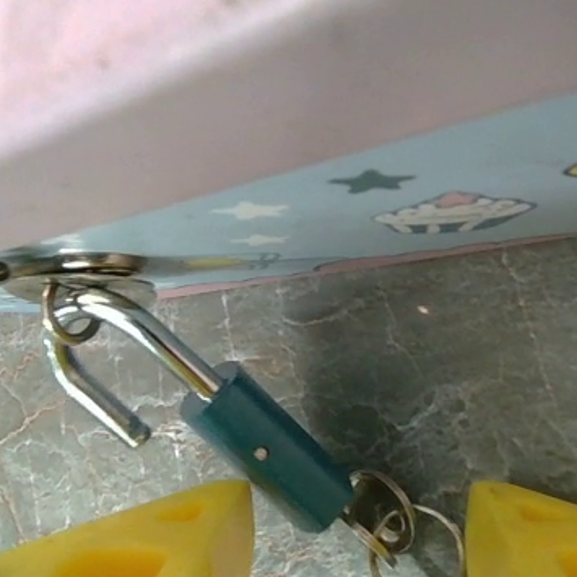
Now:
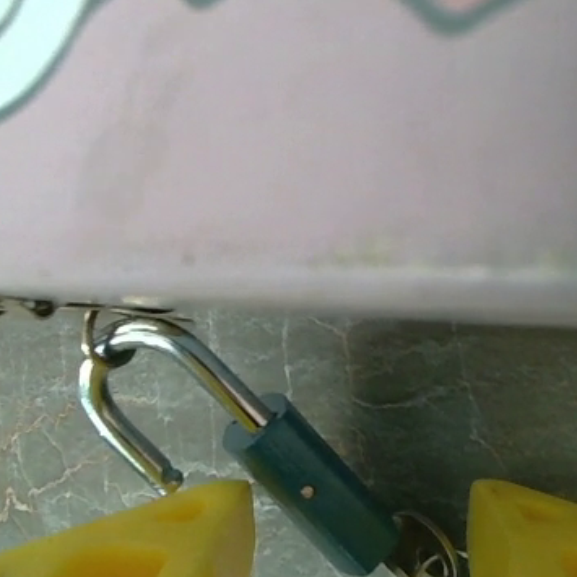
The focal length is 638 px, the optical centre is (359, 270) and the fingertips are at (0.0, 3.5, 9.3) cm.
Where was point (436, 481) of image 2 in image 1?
[357, 386]
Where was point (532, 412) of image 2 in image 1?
[439, 312]
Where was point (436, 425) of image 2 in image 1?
[357, 334]
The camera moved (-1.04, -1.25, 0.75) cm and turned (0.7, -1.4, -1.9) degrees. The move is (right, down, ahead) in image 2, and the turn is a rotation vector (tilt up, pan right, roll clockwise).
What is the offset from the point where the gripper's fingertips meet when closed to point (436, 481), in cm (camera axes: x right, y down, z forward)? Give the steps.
In image 1: (357, 386)
Lens distortion: small
Without the rotation = (357, 386) rotated by (-0.7, 1.4, 1.9) degrees = (369, 394)
Parallax in y = 394 - 481 = -87 px
Pixels from centre = 394 - 270 = 124 px
Depth = (focal length · move down - pixels from centre · move ahead) / parallax = (638 · (-1.25) - 124 · 0.75) / (-87) = (-797.5 - 93) / (-87) = -890.5 / (-87) = 10.2 cm
Right of the camera = (x - centre x) · depth / focal length = (436 - 359) · 10.2 / 638 = 1.2 cm
Down from the camera = (y - centre y) · depth / focal length = (481 - 270) · 10.2 / 638 = 3.4 cm
From the fingertips = (right, down, depth) - fingertips = (1.2, 3.4, 10.2) - (0.0, 3.5, 9.3) = (1.2, -0.1, 0.9) cm
Would closing now pinch that exact spot? maybe
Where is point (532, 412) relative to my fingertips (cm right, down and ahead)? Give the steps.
In image 1: (439, 312)
Lens distortion: small
Without the rotation = (439, 312) rotated by (-0.7, 1.4, 1.9) degrees = (453, 323)
Parallax in y = 323 - 412 = -89 px
Pixels from centre = 323 - 270 = 53 px
Depth = (focal length · move down - pixels from centre · move ahead) / parallax = (638 · (-1.25) - 53 · 0.75) / (-89) = (-797.5 - 39.75) / (-89) = -837.25 / (-89) = 9.4 cm
Right of the camera = (x - centre x) · depth / focal length = (532 - 359) · 9.4 / 638 = 2.5 cm
Down from the camera = (y - centre y) · depth / focal length = (412 - 270) · 9.4 / 638 = 2.1 cm
From the fingertips = (right, down, depth) - fingertips = (2.5, 2.1, 9.4) - (0.0, 3.5, 9.3) = (2.5, -1.4, 0.1) cm
Would closing now pinch that exact spot? maybe
